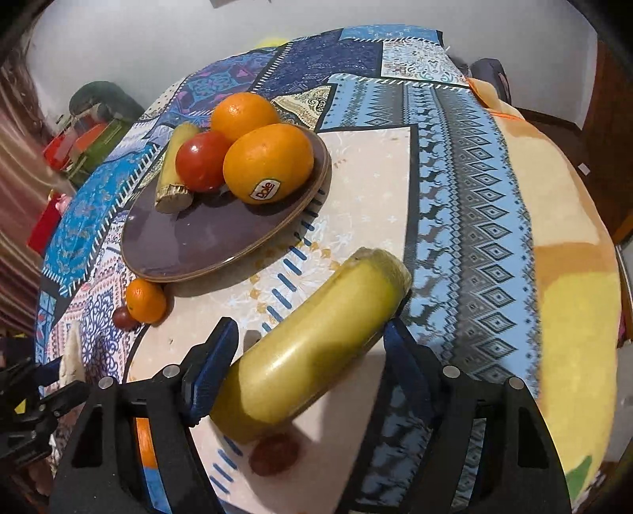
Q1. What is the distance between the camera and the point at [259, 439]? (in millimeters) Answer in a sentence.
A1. From the viewpoint of this photo, the point at [259, 439] is 99 millimeters away.

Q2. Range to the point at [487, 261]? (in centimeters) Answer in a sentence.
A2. In this image, the depth of the point at [487, 261] is roughly 11.1 centimeters.

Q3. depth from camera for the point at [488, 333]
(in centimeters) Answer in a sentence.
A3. The estimated depth of the point at [488, 333] from the camera is 9.5 centimeters.

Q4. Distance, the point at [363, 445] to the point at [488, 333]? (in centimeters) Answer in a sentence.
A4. Going straight from the point at [363, 445] to the point at [488, 333] covers 8.2 centimeters.

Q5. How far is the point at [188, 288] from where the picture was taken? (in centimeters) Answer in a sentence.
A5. The distance from the camera to the point at [188, 288] is 15.3 centimeters.

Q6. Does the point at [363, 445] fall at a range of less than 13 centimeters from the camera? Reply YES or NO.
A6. YES.

